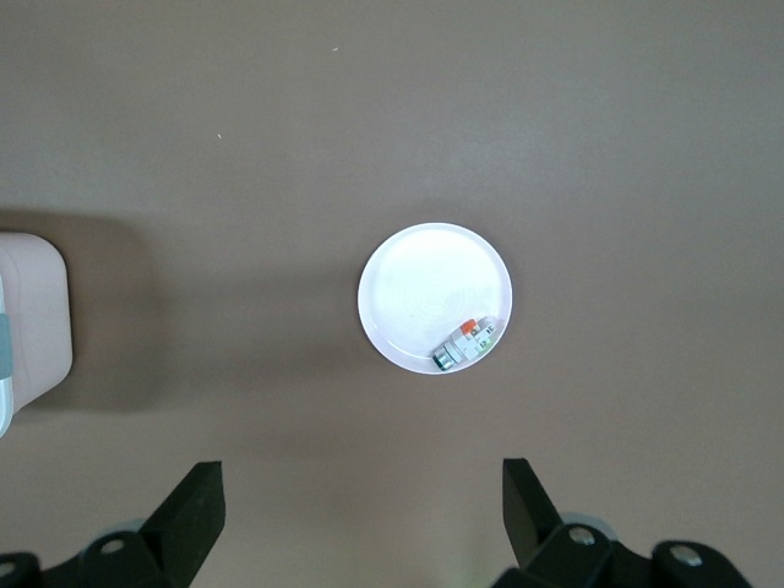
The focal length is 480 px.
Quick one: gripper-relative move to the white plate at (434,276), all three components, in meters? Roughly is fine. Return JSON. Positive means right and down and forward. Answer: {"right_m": 0.06, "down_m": -0.04, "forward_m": 0.42}
